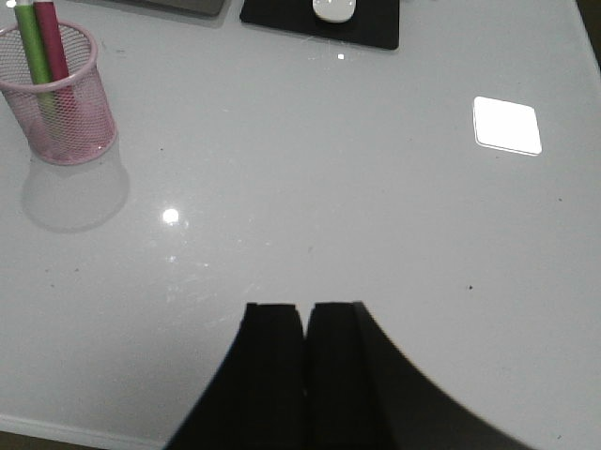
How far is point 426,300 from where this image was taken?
1.350 feet

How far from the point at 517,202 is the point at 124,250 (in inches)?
15.40

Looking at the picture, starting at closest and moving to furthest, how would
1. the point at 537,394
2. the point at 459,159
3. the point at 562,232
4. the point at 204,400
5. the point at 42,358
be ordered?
1. the point at 204,400
2. the point at 42,358
3. the point at 537,394
4. the point at 562,232
5. the point at 459,159

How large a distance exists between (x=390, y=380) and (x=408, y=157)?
0.445 metres

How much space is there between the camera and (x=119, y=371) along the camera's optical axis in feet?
1.150

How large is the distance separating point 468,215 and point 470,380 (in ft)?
0.543

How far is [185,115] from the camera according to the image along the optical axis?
1.637ft

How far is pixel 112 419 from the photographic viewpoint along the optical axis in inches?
13.09

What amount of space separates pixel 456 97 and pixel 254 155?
265 mm

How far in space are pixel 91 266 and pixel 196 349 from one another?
0.117 metres

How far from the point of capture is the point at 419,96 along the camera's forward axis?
22.03 inches

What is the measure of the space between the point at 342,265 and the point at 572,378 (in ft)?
0.692

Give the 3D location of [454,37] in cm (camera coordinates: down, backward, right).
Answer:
(-24.0, -63.3, 21.4)

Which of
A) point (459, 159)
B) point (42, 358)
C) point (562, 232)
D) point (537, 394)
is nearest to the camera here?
point (42, 358)

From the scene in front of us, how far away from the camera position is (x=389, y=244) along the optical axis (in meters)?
0.440

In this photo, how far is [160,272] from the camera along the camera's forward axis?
0.397 metres

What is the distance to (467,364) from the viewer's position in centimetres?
38.4

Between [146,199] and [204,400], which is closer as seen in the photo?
[204,400]

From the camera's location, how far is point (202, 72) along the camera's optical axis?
0.539m

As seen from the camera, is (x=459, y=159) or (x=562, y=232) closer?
(x=562, y=232)

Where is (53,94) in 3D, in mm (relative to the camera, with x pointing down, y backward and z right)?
(-97, -376, -197)

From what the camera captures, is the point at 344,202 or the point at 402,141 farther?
the point at 402,141

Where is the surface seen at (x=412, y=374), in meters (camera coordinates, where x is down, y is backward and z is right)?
(0.028, -0.082, 0.020)
